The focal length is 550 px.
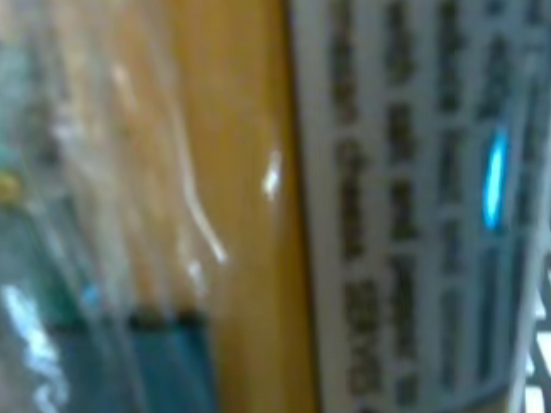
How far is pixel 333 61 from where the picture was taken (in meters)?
0.052

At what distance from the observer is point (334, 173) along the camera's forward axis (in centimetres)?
5.5

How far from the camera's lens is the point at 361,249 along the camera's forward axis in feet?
0.186

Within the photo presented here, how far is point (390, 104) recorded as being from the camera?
0.052 metres

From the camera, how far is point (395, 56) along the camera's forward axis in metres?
0.051
